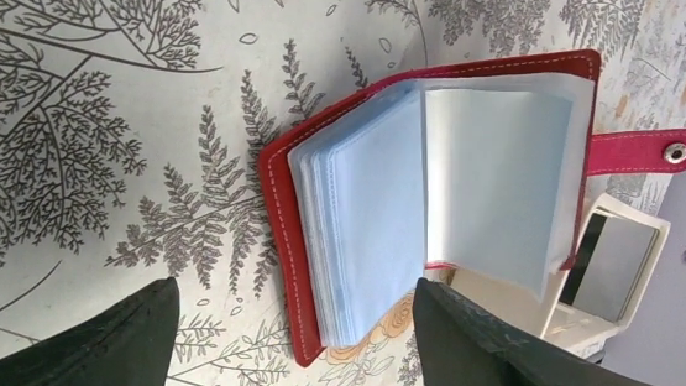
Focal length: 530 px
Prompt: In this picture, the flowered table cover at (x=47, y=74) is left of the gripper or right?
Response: The lateral correction needed for the flowered table cover is to the left.

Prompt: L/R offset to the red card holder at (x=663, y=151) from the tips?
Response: I need to move sideways to line up with the red card holder, and the move is 163 millimetres to the right.

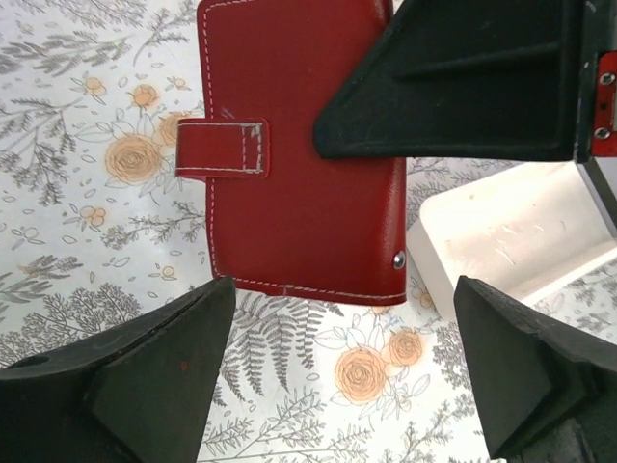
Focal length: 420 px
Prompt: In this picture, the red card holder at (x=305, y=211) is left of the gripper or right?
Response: The lateral correction needed for the red card holder is to the left.

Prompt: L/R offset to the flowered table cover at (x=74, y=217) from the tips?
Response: I need to move sideways to line up with the flowered table cover, and the move is 197 millimetres to the left.

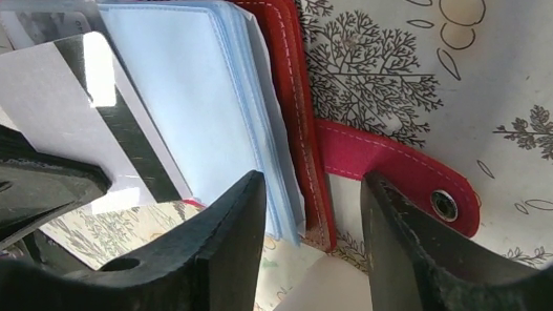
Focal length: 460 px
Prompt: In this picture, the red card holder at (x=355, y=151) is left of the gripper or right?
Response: The lateral correction needed for the red card holder is to the right.

